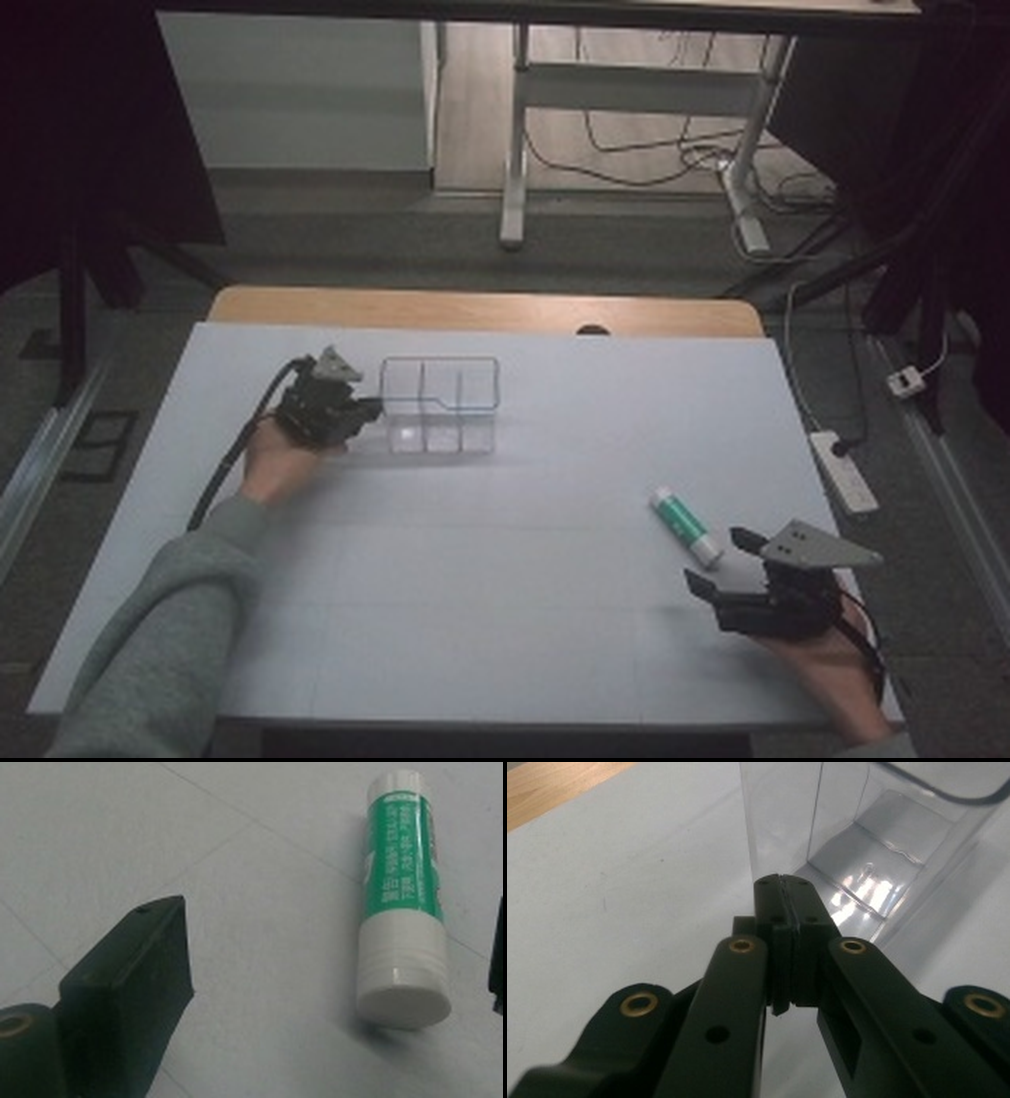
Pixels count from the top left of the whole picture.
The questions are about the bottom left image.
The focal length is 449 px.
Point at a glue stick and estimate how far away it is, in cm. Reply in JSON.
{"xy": [400, 909], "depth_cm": 13.1}
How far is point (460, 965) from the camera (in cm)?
15.0
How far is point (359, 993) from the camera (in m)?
0.12
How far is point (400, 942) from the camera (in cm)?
12.5
